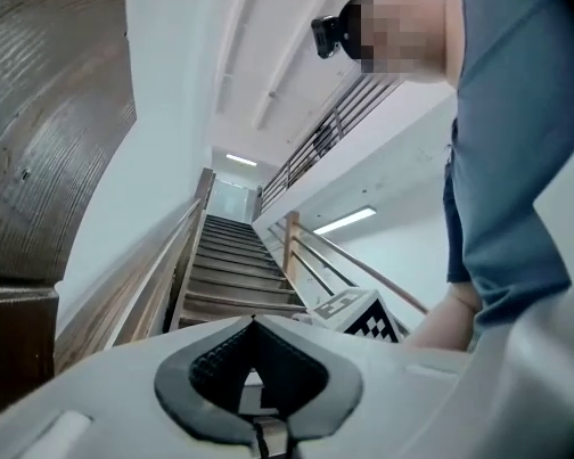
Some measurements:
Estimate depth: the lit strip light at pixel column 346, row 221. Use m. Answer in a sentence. From the lens, the lit strip light at pixel column 346, row 221 is about 2.54 metres away.
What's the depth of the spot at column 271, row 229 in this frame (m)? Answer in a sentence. From the viewpoint of this photo, the spot at column 271, row 229 is 3.38 metres away.
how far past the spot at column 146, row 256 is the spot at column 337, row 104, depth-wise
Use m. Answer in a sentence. Along the optical axis, the spot at column 337, row 104 is offset behind the spot at column 146, row 256 by 1.77 metres.
